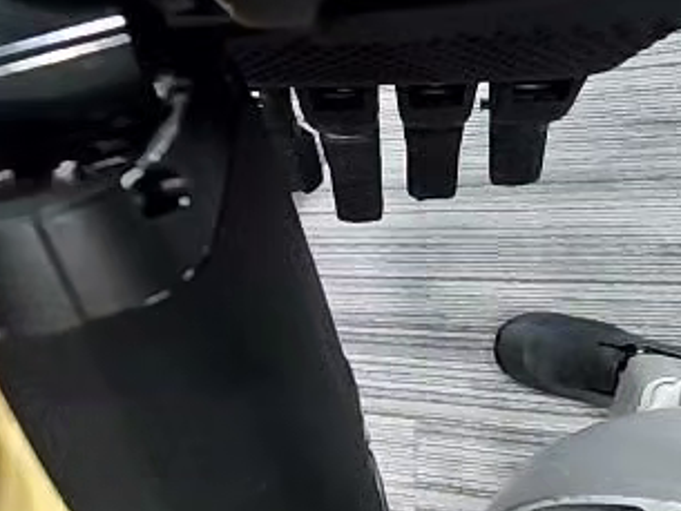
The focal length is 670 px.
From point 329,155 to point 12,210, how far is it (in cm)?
12.6

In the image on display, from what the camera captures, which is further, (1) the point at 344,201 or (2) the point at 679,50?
(2) the point at 679,50

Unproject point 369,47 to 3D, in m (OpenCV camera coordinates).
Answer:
(0.003, -0.020, 0.065)

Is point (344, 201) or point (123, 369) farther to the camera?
point (344, 201)

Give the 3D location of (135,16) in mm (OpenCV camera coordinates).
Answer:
(-16, -19, 53)

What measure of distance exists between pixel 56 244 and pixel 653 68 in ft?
1.838

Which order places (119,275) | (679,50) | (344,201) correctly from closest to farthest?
(119,275)
(344,201)
(679,50)

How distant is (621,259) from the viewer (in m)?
0.521

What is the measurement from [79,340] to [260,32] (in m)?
0.030

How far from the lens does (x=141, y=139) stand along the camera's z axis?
0.057 m

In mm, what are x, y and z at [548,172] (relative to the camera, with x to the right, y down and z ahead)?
(168, -67, 542)

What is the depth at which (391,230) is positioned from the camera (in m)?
0.586

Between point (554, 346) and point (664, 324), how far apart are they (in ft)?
0.275

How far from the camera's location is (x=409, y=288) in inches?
22.76

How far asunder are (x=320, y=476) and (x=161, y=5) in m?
0.047

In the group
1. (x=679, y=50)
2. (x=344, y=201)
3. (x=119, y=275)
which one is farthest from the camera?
(x=679, y=50)

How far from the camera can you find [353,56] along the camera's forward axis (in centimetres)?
6.7

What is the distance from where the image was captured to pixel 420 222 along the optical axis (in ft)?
1.892

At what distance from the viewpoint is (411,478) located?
0.569 metres

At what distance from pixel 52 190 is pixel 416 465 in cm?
55.7

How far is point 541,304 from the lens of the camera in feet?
1.769

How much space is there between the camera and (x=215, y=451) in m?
0.062

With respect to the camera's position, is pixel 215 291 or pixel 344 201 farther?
pixel 344 201
